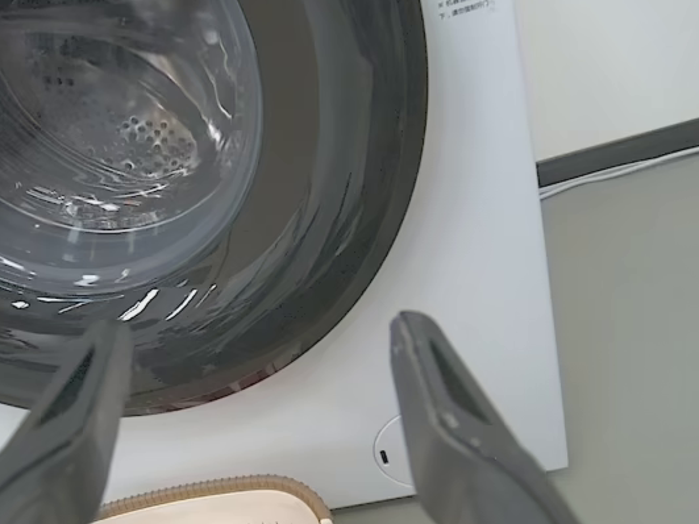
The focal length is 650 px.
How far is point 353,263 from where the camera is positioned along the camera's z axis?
451 mm

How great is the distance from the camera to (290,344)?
493 millimetres

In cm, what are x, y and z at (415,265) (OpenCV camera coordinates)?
(4.7, 0.2, 49.1)

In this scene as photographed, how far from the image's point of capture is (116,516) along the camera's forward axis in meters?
0.557

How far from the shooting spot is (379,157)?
39.5 centimetres

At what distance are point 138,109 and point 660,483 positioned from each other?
1.768 ft

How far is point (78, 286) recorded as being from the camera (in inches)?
18.07

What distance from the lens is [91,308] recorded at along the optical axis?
45.7cm

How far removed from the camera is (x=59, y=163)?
17.71 inches

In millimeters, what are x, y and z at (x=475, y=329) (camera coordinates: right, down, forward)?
(96, 52, 531)

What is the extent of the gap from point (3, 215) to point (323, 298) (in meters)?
0.247

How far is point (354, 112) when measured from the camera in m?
0.368

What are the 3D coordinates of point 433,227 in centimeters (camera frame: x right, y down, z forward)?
(5.8, -2.5, 47.3)

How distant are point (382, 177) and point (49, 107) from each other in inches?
9.50

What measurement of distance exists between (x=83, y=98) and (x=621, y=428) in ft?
1.859

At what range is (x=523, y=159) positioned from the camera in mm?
448

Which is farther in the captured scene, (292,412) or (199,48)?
(292,412)

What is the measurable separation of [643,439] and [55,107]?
0.588 metres

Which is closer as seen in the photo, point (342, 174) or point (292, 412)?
point (342, 174)

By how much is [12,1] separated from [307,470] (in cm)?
46.9
